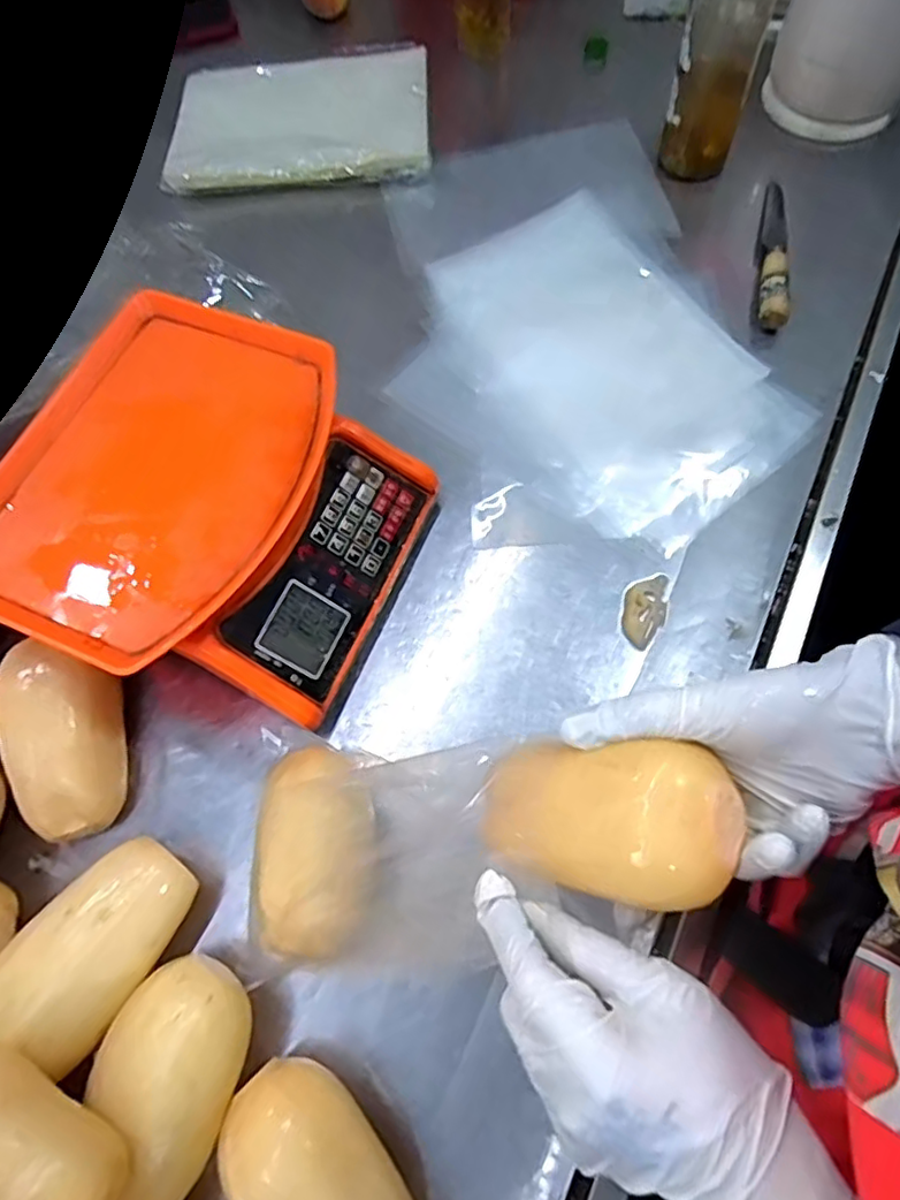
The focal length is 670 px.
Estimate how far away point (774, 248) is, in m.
0.65
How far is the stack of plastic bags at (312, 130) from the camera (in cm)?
75.5
